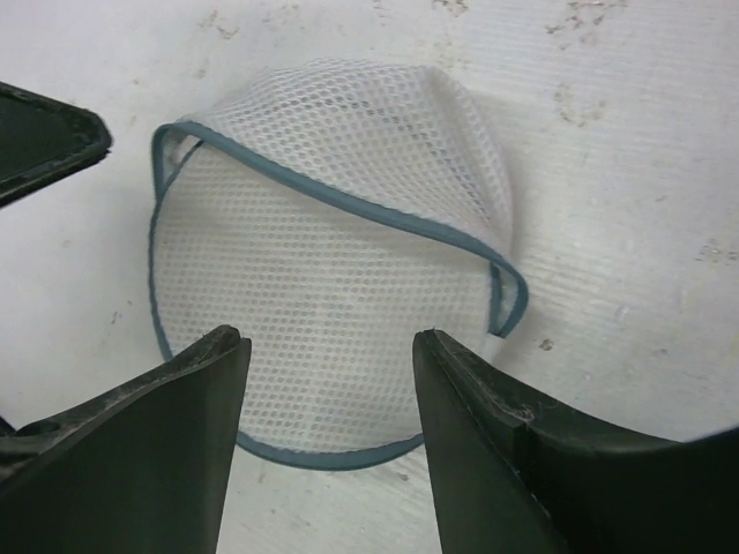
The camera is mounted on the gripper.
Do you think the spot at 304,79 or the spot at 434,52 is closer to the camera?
the spot at 304,79
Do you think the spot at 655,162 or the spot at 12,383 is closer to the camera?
the spot at 655,162
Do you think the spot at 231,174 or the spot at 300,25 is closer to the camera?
the spot at 231,174
